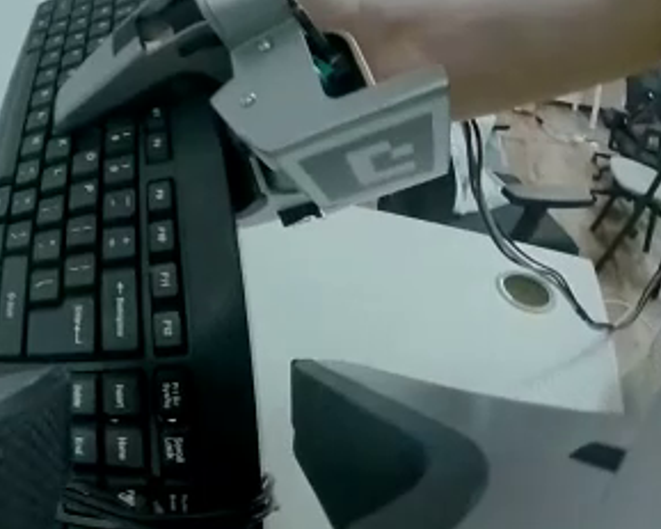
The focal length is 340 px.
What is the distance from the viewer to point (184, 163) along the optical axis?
132 millimetres

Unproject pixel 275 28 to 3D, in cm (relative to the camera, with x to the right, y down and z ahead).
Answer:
(-1.4, -8.3, 10.7)

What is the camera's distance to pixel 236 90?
10.5cm

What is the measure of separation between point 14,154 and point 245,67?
138 mm

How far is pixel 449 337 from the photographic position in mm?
332

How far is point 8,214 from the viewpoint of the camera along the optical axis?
11.3 cm

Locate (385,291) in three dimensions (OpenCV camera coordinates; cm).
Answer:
(5.5, 2.7, 37.0)

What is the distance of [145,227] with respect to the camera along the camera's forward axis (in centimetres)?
12.2

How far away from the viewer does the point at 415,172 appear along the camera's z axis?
5.57 inches

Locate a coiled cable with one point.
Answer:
(225, 514)

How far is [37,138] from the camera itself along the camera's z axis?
0.13 m

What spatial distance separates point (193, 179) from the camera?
5.13 inches

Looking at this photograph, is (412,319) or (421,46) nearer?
(421,46)

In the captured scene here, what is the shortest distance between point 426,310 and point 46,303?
12.65 inches

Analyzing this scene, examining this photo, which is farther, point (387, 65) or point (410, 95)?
point (387, 65)

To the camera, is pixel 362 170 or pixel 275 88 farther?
pixel 362 170

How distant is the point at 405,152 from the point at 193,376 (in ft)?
0.35

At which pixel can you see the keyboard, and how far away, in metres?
(110,223), 0.120 metres

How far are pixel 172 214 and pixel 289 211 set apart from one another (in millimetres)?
54
